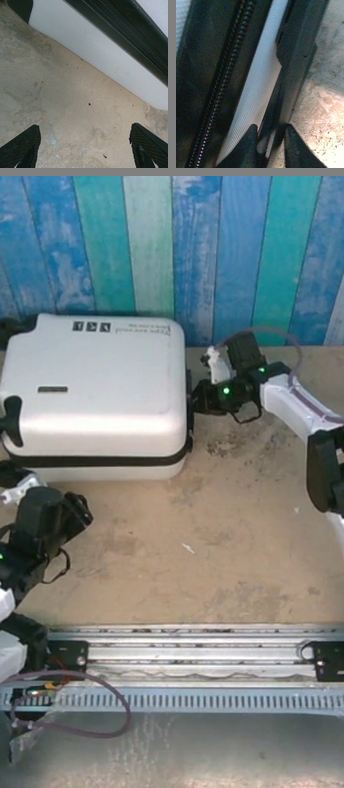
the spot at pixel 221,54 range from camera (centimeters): 8.6
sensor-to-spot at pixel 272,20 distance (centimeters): 9.3
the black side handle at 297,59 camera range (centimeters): 8.2
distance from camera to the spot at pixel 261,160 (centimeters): 8.1
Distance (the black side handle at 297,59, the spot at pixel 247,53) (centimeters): 3.3
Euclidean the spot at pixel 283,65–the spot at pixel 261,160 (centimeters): 5.8
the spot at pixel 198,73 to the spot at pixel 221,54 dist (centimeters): 1.7
